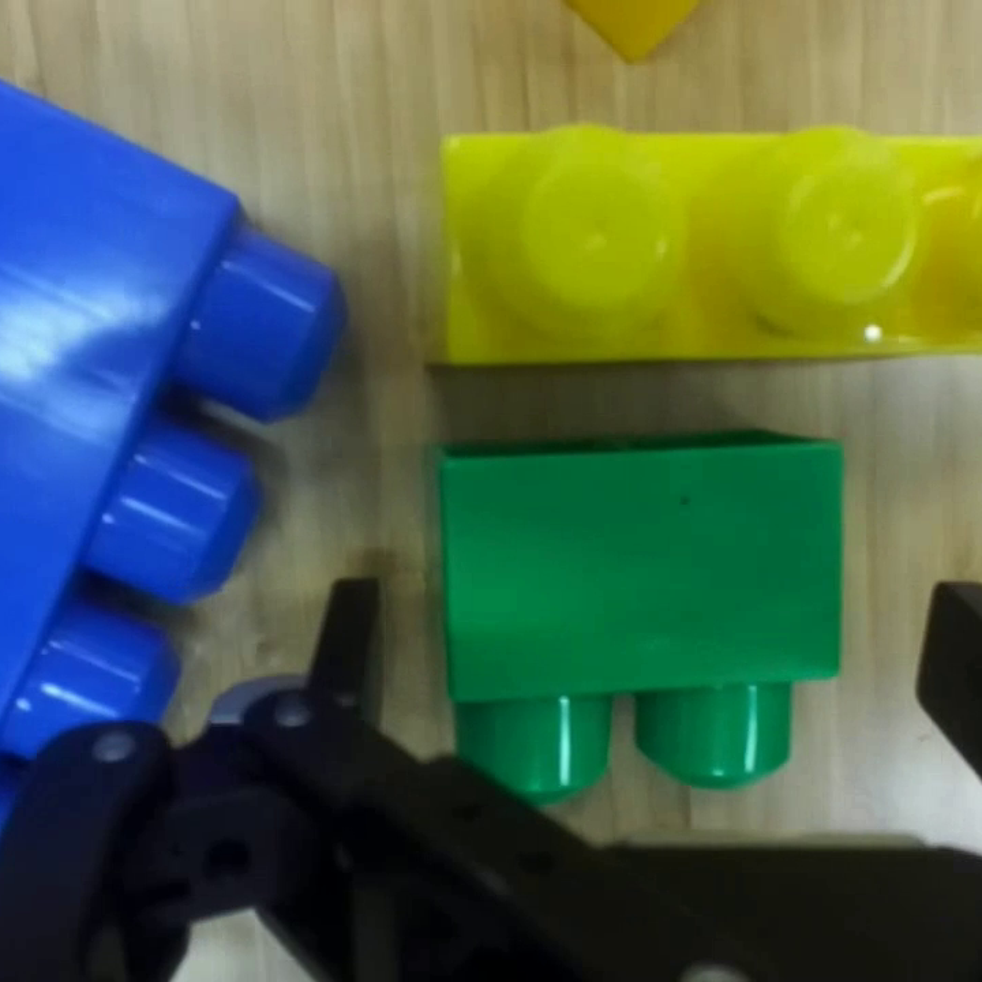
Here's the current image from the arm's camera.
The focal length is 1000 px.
Prompt: Set the gripper width for the green lego at pixel (640,550): how wide is it?
Response: 6.0 centimeters.

Prompt: Need depth of the blue brick at pixel (87,288) from the camera.
Response: 13.8 centimeters.

